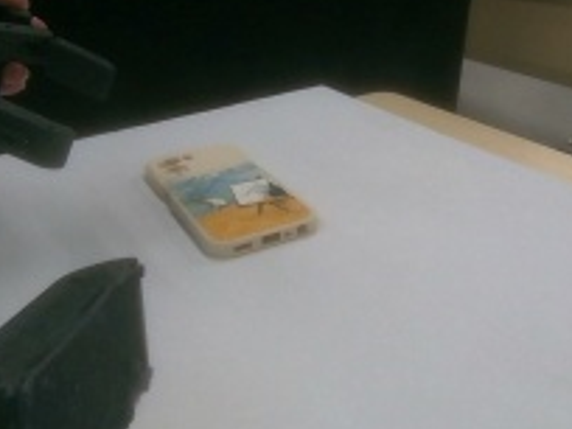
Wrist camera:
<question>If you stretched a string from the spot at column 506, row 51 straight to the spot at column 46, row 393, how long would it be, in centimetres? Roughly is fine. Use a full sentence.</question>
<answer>The vector from the spot at column 506, row 51 to the spot at column 46, row 393 has a length of 213 cm.</answer>
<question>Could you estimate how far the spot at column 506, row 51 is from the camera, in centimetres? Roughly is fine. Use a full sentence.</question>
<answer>In this image, the depth of the spot at column 506, row 51 is roughly 198 cm.</answer>
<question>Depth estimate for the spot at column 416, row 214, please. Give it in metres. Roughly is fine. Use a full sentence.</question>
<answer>The spot at column 416, row 214 has a depth from the camera of 0.44 m.</answer>
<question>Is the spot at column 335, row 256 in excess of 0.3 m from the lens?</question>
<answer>Yes.</answer>
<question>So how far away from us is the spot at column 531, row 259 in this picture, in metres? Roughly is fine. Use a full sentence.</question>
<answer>In camera coordinates, the spot at column 531, row 259 has a depth of 0.38 m.</answer>
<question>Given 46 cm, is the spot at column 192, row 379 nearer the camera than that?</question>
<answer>Yes.</answer>
